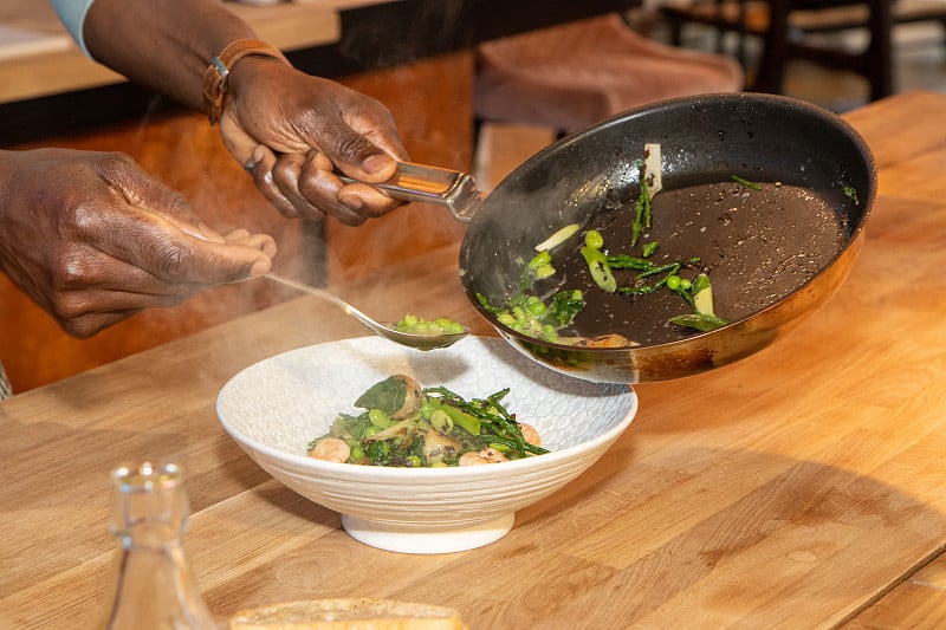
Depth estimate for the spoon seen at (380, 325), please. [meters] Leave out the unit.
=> 1.128
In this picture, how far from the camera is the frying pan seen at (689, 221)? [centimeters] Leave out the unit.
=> 119.7
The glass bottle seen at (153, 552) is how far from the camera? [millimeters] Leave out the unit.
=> 808
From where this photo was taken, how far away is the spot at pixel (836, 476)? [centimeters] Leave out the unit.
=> 112.0
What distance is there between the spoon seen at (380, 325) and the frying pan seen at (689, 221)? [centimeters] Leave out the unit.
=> 21.5
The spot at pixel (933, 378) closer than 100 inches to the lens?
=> yes
